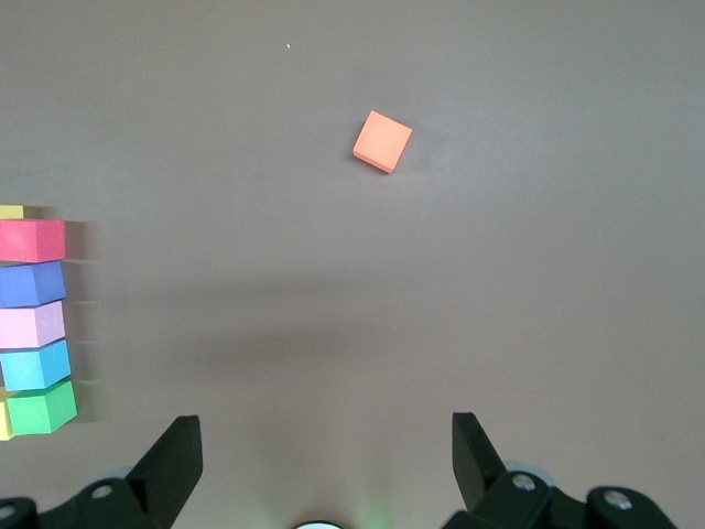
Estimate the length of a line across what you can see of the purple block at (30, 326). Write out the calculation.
Actual span: about 6.2 cm
Edges: (28, 307), (34, 347)
Span in pixels = sqrt((34 - 28)^2 + (347 - 307)^2) = 40 px
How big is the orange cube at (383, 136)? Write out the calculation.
Actual span: about 6.3 cm
Edges: (371, 163), (391, 120)
Span in pixels = sqrt((391 - 371)^2 + (163 - 120)^2) = 47 px
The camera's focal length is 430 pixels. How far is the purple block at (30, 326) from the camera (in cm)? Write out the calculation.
Depth = focal length * actual span / span in pixels = 430 * 6.2 / 40 = 66.7 cm
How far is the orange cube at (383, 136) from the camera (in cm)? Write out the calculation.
Depth = focal length * actual span / span in pixels = 430 * 6.3 / 47 = 57.6 cm
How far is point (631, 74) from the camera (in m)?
0.614
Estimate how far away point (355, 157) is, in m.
0.641
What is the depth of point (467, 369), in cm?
68.2
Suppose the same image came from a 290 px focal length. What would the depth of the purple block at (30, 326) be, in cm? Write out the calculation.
Depth = focal length * actual span / span in pixels = 290 * 6.2 / 40 = 45.0 cm
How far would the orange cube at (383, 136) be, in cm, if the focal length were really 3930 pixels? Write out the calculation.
Depth = focal length * actual span / span in pixels = 3930 * 6.3 / 47 = 526.8 cm
